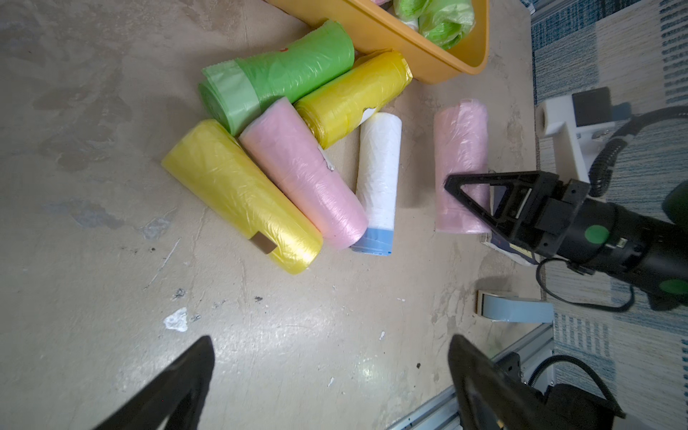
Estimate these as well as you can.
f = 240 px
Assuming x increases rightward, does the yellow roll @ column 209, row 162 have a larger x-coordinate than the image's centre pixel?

no

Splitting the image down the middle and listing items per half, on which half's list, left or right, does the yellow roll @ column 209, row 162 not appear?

right

